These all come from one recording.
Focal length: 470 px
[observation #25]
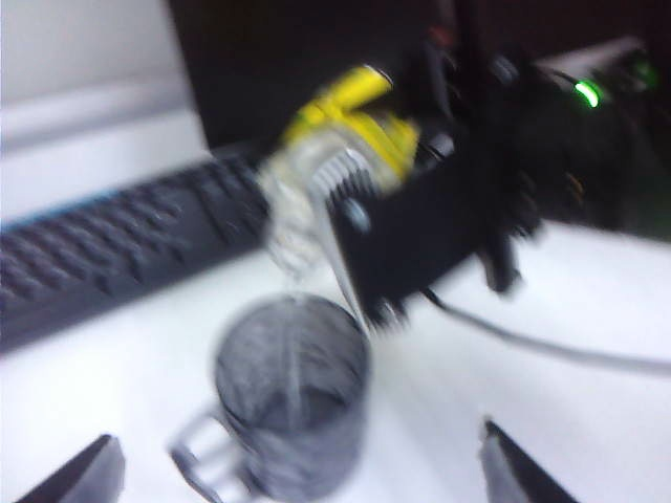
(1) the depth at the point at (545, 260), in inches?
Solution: 16.2 inches
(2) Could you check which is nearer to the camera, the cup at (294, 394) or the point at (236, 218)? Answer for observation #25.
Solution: the cup at (294, 394)
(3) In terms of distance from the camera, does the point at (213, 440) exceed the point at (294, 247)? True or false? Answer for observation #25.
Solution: true
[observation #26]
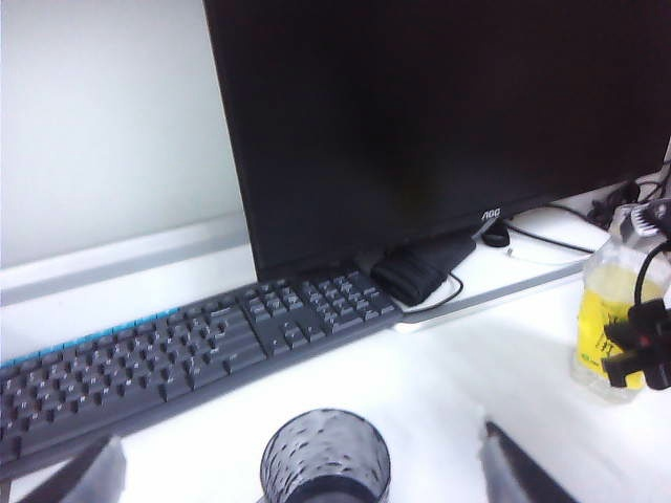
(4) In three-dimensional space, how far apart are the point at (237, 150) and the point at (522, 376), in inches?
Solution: 13.2 inches
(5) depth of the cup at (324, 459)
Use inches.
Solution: 13.5 inches
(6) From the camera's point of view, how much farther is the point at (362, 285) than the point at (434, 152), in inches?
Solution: 3.1 inches
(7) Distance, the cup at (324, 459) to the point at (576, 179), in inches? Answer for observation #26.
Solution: 17.1 inches
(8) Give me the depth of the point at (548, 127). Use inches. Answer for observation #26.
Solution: 20.0 inches
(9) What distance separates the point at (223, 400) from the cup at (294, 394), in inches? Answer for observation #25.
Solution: 4.1 inches
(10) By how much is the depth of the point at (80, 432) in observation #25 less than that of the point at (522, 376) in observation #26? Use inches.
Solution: 5.8 inches
